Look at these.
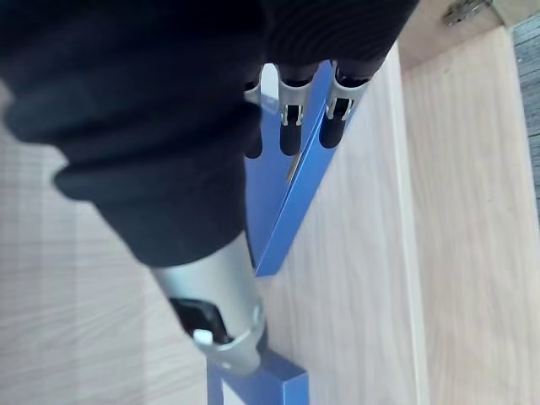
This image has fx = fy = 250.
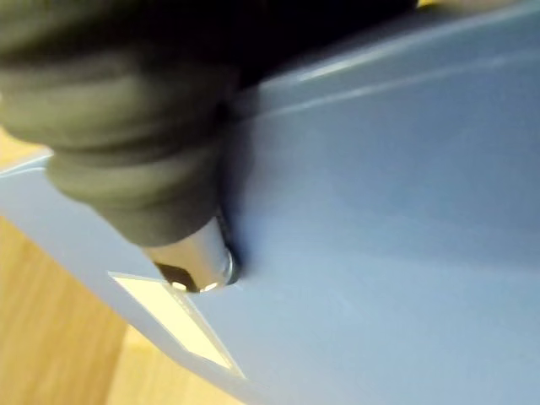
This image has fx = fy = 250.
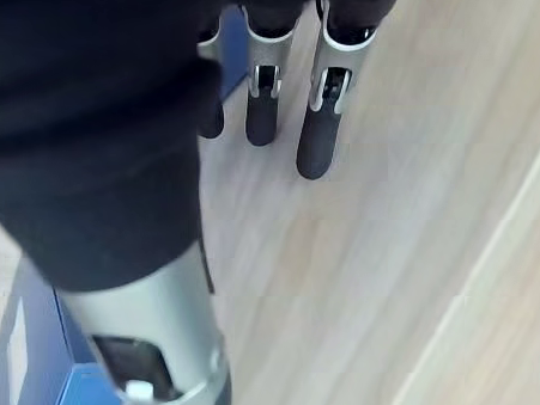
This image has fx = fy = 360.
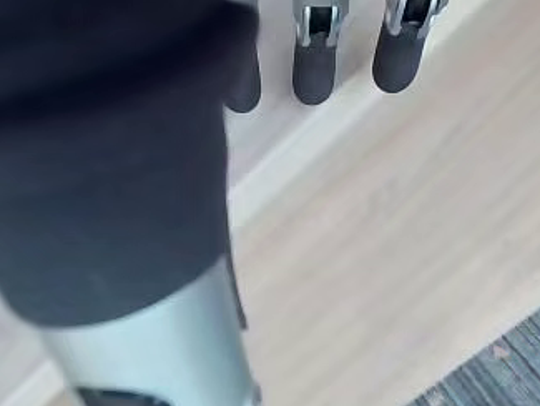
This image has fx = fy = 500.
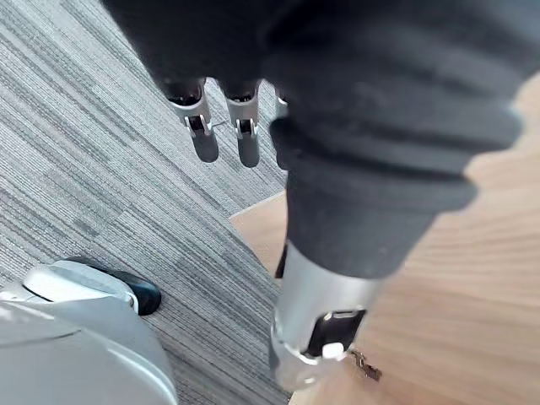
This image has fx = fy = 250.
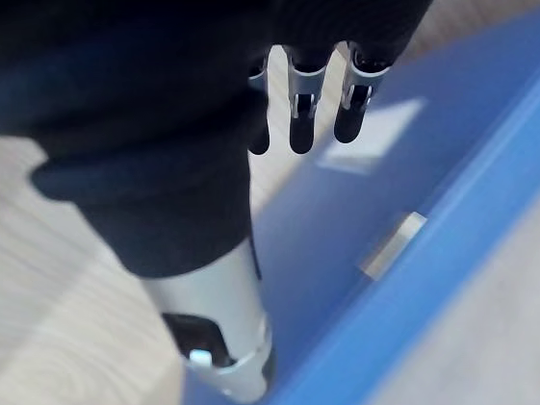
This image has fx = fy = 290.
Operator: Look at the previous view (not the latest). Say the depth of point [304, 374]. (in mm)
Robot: 81 millimeters
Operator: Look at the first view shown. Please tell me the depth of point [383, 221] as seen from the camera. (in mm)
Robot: 214 millimeters
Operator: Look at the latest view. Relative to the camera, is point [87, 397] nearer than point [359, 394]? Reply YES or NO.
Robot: NO
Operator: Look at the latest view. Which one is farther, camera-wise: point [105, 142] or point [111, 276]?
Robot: point [111, 276]
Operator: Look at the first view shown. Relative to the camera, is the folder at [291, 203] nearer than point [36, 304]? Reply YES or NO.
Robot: YES
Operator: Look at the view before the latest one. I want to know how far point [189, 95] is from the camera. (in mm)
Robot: 109 millimeters
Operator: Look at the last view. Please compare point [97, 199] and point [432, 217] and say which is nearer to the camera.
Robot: point [97, 199]
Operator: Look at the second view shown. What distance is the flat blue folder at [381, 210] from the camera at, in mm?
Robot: 53 millimeters
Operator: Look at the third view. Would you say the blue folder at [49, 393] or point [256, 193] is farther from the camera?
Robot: the blue folder at [49, 393]
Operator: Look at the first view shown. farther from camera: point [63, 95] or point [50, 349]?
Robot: point [50, 349]
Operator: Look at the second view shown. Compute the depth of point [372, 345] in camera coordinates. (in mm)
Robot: 84 millimeters
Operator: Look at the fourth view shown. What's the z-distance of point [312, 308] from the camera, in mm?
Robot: 591 millimeters
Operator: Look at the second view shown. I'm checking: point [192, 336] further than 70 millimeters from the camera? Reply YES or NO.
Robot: YES
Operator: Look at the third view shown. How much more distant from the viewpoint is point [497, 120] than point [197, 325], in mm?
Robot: 55 millimeters
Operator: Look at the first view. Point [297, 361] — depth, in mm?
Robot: 300 millimeters
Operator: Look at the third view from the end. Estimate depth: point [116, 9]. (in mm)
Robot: 46 millimeters
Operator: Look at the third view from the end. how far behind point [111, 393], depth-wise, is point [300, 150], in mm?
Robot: 116 millimeters
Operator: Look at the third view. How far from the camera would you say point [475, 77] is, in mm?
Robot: 129 millimeters
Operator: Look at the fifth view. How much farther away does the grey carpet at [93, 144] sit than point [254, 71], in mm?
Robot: 487 millimeters
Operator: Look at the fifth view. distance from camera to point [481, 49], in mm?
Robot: 36 millimeters
